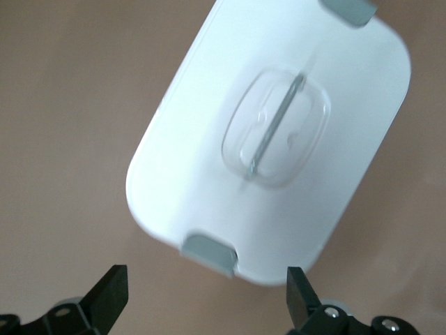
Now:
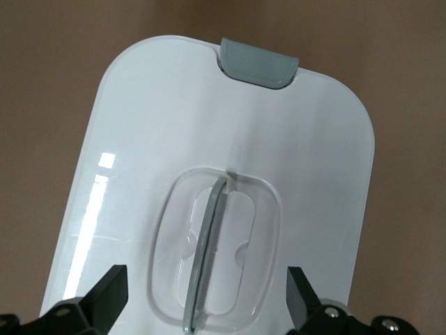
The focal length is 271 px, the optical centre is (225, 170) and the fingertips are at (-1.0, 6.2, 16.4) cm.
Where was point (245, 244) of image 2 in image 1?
[296, 133]
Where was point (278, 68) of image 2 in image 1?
[359, 9]
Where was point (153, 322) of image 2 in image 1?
[220, 165]
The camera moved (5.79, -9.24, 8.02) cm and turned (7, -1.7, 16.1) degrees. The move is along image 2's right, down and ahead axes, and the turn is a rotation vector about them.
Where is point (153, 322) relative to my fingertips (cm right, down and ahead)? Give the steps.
Same point in image 1: (220, 165)
Lens distortion: small
Corrected for the turn = (220, 165) rotated by (-7, 1.7, -16.1) degrees = (231, 198)
Parallax in y = 198 - 322 = -124 px
Pixels from centre = 198 - 170 = 28 px
Depth = (focal length × move down - pixels from centre × move ahead) / parallax = (271 × (-9.24) - 28 × 8.02) / (-124) = (-2504.04 - 224.56) / (-124) = -2728.6 / (-124) = 22.0 cm
Right of the camera = (x - centre x) × depth / focal length = (153 - 225) × 22.0 / 271 = -5.8 cm
Down from the camera = (y - centre y) × depth / focal length = (322 - 170) × 22.0 / 271 = 12.3 cm
From the fingertips = (right, down, depth) - fingertips = (-5.8, 12.3, 22.0) - (-1.0, 6.2, 16.4) = (-4.8, 6.1, 5.6) cm
Is that point where the fingertips would close? no
